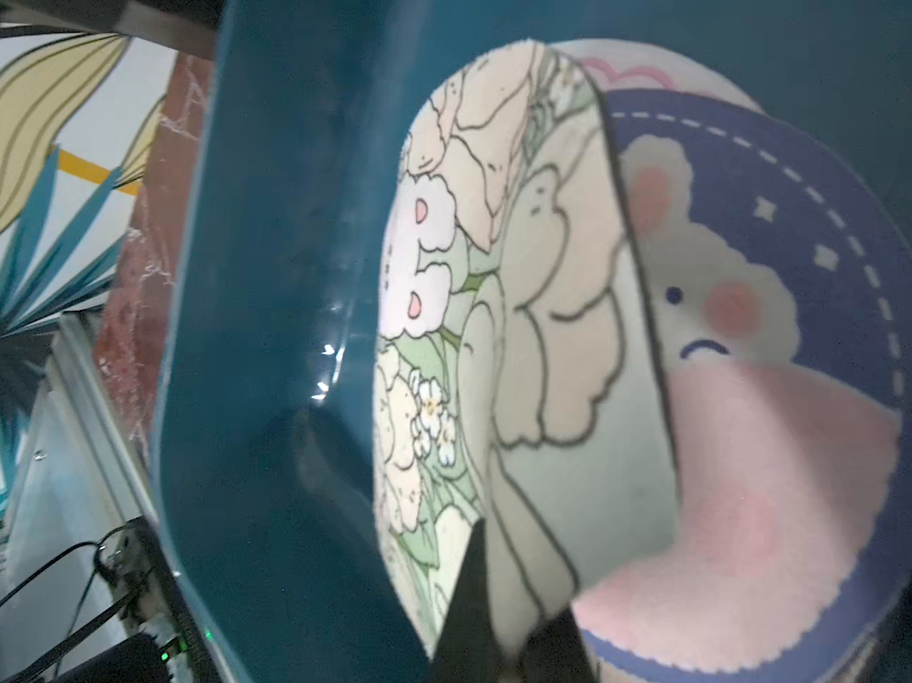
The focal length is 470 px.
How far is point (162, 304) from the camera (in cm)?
34.9
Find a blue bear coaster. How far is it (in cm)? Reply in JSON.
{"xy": [791, 297], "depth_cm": 12.4}
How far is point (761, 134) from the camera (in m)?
0.130
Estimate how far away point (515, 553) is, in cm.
6.5
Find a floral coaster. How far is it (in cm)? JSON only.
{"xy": [543, 311], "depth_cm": 6.6}
